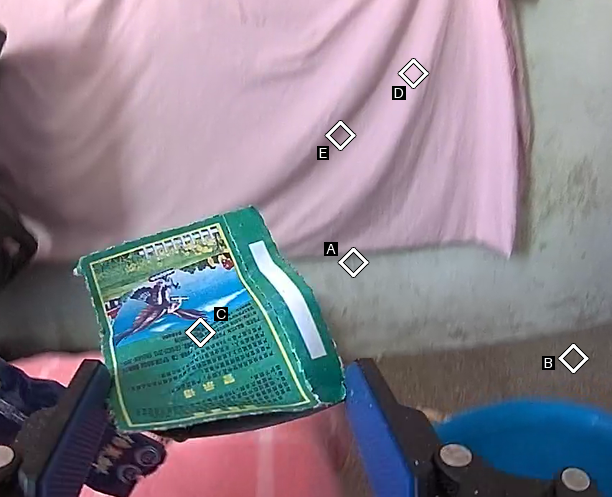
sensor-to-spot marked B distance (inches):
45
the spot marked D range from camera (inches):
37
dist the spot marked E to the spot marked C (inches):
37
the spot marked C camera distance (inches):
5
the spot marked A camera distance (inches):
45
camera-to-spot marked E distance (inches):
39
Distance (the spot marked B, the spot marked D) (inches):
37
